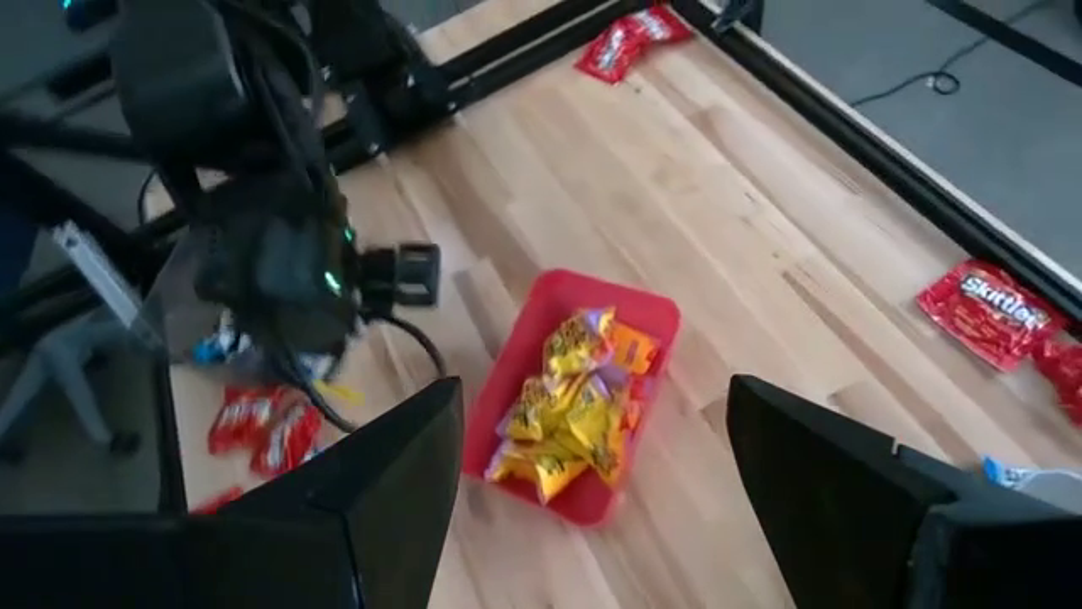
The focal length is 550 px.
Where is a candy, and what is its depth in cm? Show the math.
Location: (580, 340)
Edges: (543, 353), (611, 334)
Size in pixels = sqrt((611 - 543)**2 + (353 - 334)**2) = 71 px
True size ~ 6.1 cm
Depth = focal length * true size / size in pixels = 550 * 6.1 / 71 = 47.3 cm
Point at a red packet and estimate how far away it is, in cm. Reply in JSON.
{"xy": [983, 307], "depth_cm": 43.8}
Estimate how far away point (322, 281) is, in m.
0.298
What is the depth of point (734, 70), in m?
0.629
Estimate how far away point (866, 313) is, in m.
0.465
